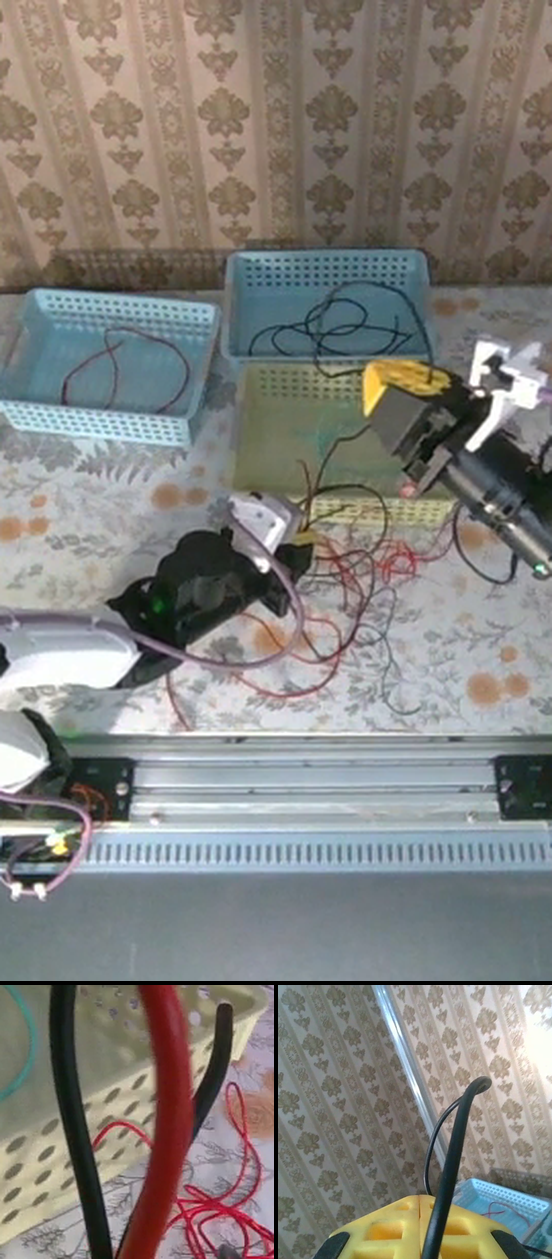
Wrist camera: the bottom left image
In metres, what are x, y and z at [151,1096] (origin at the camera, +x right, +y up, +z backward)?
(0.006, 0.011, -0.226)

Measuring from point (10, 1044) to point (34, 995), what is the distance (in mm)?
60

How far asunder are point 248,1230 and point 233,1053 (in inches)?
3.39

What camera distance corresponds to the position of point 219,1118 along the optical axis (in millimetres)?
311

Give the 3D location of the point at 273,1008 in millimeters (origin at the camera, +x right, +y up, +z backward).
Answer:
(105, 88, -410)

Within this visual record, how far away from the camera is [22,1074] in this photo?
29.6 centimetres

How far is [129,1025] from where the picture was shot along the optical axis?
0.322 meters

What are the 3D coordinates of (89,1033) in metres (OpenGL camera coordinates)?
(-0.032, 0.058, -0.341)

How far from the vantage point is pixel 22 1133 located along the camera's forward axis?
6.65 inches

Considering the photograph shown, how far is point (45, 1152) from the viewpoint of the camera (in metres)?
0.194

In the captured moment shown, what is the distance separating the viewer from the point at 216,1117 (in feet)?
1.021

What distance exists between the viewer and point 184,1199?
10.37 inches

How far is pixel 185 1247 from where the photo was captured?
0.803 feet

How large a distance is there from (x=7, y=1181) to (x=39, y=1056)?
14.1cm

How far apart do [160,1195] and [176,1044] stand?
16 millimetres

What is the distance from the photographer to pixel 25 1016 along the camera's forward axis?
33.9 cm

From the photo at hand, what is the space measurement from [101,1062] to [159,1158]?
0.901 feet
